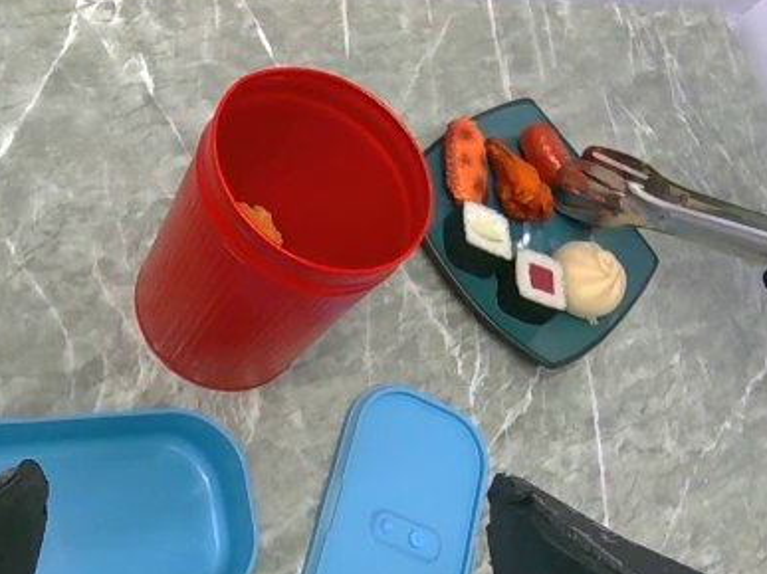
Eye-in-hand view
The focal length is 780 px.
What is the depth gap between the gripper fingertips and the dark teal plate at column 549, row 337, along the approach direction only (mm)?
approx. 297 mm

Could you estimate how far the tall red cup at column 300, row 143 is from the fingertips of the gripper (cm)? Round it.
approx. 29 cm

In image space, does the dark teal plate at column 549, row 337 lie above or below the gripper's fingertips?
above

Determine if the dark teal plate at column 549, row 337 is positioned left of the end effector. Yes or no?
no

